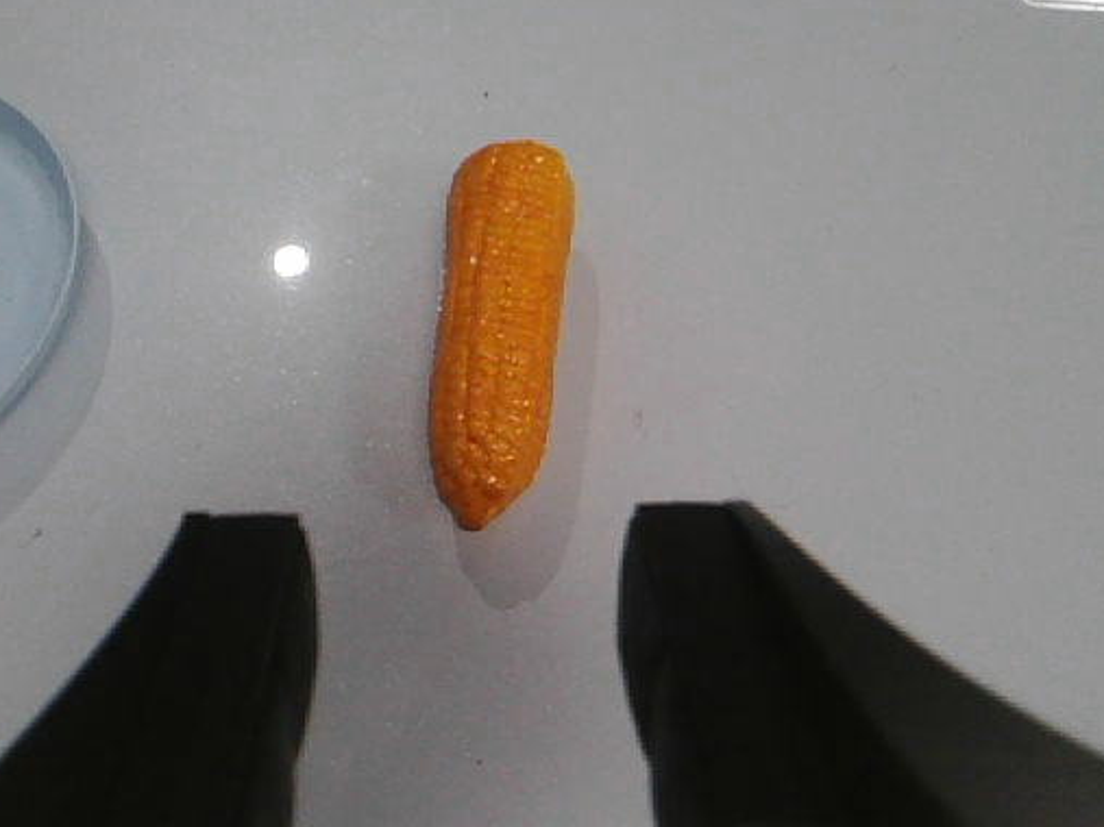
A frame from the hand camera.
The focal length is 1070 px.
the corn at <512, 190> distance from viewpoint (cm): 36
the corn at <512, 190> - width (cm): 4
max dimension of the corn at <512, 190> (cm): 13
